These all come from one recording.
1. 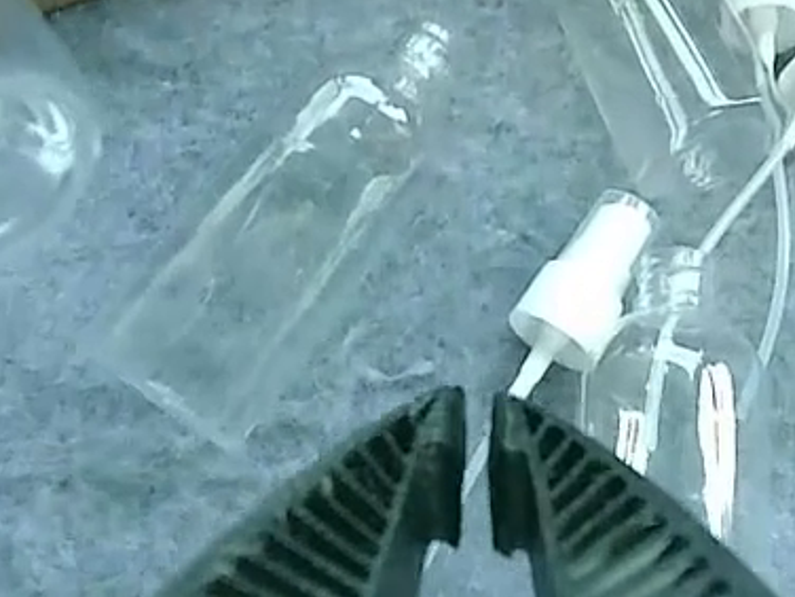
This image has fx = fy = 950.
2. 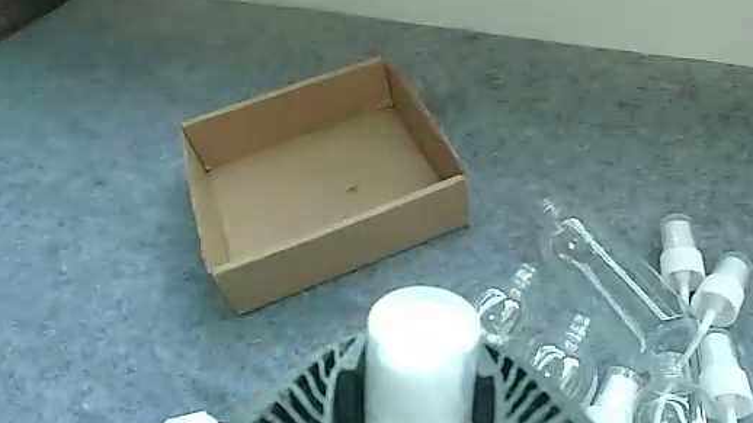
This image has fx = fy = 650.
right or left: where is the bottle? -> right
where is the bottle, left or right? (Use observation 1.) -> left
